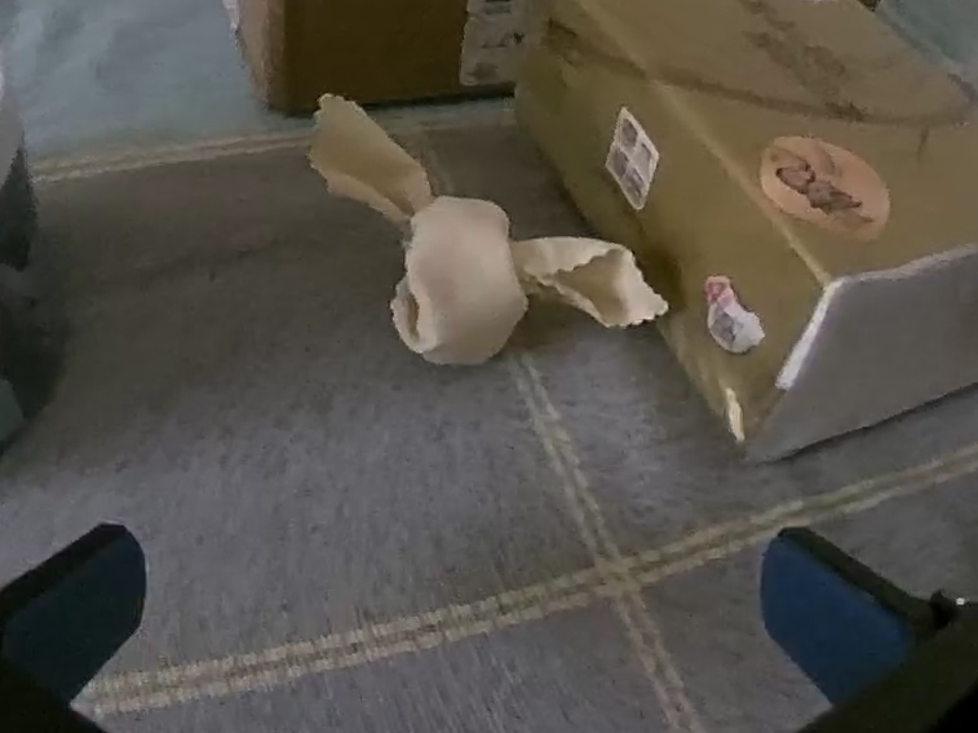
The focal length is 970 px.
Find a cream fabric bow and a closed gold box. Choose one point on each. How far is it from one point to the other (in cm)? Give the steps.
Cream fabric bow: at (457, 267), depth: about 20.5 cm
Closed gold box: at (790, 204), depth: about 18.3 cm
Offset across the image: about 6.7 cm
Depth offset = 20.5 - 18.3 = 2.2 cm
Straight-line distance = sqrt(offset across the image^2 + depth offset^2) = sqrt(6.7^2 + 2.2^2) = 7.1 cm
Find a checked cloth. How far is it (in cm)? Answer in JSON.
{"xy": [335, 474], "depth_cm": 20.1}
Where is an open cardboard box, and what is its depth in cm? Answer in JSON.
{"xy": [381, 16], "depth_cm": 26.3}
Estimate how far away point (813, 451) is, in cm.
21.6
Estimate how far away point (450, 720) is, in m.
0.166
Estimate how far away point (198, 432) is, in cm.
20.4
